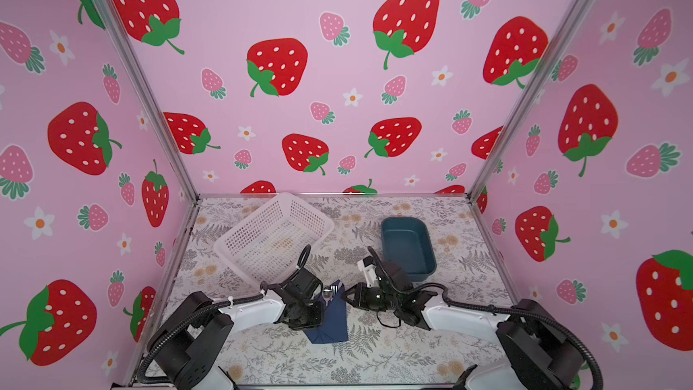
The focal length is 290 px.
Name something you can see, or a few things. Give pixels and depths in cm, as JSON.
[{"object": "teal plastic tray", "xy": [407, 246], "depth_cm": 110.8}]
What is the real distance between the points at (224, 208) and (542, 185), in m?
1.11
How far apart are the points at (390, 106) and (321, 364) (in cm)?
83.4
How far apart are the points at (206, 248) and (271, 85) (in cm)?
60.7
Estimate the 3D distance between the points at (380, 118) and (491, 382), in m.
0.82
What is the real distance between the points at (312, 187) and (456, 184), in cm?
61.1
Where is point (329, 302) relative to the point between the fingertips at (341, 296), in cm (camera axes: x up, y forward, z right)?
-3.7, 7.3, -3.2
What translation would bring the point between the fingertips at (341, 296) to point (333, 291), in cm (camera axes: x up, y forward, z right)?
-0.6, 9.5, -1.6
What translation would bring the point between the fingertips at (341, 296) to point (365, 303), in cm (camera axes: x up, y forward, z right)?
0.3, -8.6, 5.7
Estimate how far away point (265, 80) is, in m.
0.92
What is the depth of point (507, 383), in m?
0.54
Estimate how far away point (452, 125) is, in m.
1.04
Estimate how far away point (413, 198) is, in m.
1.24
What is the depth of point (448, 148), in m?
1.11
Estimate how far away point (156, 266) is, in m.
1.01
